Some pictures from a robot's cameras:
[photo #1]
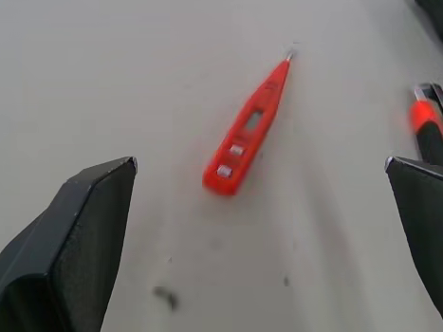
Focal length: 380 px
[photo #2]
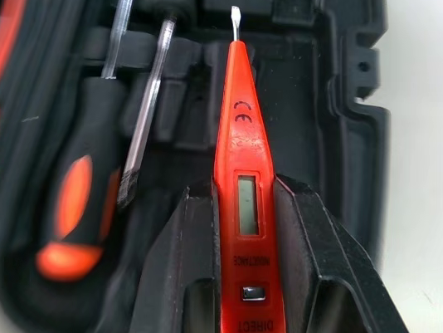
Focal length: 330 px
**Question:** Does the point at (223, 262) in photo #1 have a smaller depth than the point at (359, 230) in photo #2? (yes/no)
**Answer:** no

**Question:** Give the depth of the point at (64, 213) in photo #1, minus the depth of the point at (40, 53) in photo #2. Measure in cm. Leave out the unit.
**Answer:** -7

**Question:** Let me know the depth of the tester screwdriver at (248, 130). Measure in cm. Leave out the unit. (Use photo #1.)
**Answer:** 19

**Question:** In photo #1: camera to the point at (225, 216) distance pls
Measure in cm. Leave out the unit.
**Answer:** 17

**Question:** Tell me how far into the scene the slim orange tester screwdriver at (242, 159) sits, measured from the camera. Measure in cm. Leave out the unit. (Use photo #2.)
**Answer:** 9

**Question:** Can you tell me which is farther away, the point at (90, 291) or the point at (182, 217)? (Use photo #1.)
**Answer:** point at (182, 217)

